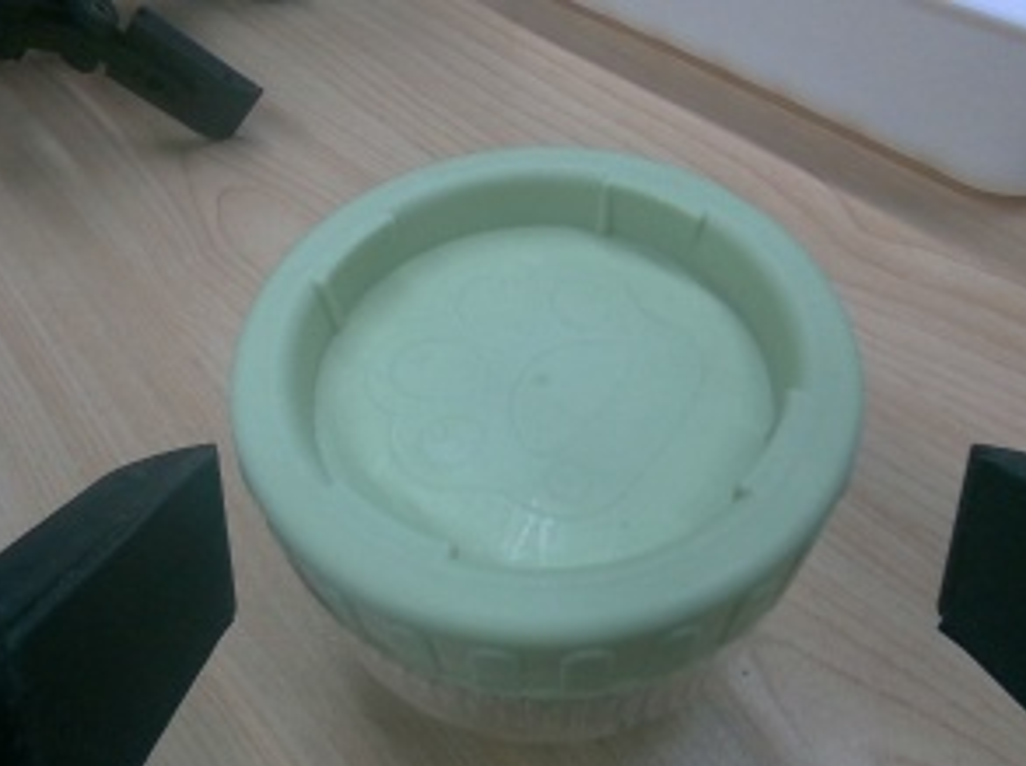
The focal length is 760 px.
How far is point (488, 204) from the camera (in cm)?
11.8
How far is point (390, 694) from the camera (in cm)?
14.5
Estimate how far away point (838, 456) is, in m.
0.085
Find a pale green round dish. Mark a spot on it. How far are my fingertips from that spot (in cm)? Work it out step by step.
Where the fingertips would meet: pixel (577, 463), depth ≈ 11.2 cm
Pale green round dish: pixel (551, 393), depth ≈ 10.4 cm
Ahead = object depth − fingertip depth = 10.4 − 11.2 = -0.8 cm
Right of the fingertips ≈ -0.4 cm
Down from the fingertips ≈ -1.0 cm
Straight-line distance = √(ahead² + right² + down²) = √((-0.8)² + (-0.4)² + (-1.0)²) = 1.3 cm
